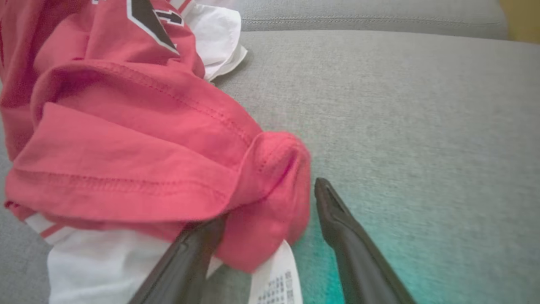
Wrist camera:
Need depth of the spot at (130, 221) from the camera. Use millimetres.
~76 millimetres
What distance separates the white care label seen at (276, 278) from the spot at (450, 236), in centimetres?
~8.7 centimetres
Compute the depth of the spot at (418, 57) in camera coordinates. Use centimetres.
~18.7 centimetres
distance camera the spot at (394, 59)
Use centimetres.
~18.5 centimetres
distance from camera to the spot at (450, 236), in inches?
~3.8 inches
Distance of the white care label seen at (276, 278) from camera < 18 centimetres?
Yes
